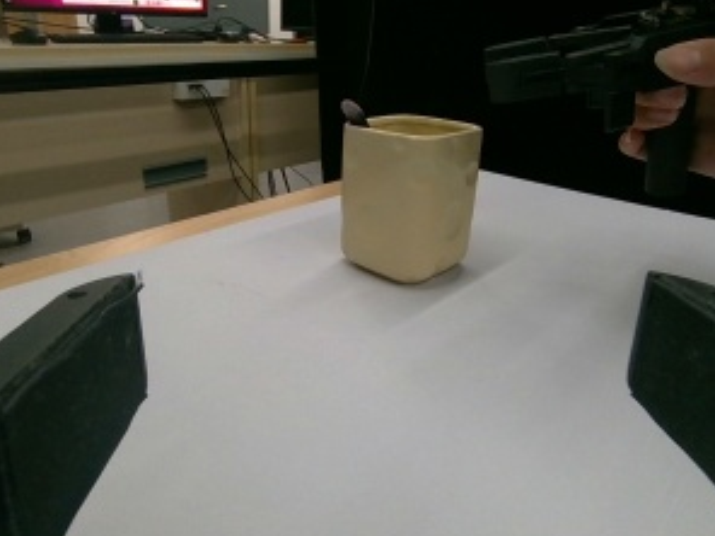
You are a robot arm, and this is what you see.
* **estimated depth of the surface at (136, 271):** 397 mm
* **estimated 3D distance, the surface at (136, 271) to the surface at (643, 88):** 360 mm
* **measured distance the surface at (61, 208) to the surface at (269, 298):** 1257 mm
